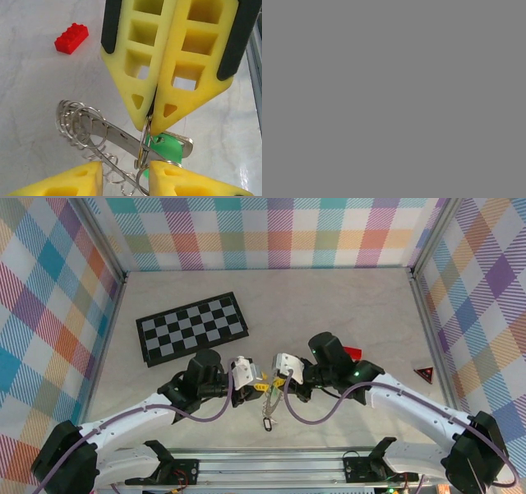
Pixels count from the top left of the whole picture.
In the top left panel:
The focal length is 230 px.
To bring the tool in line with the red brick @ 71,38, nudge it left.
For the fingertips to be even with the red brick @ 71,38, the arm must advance 0.330 metres.
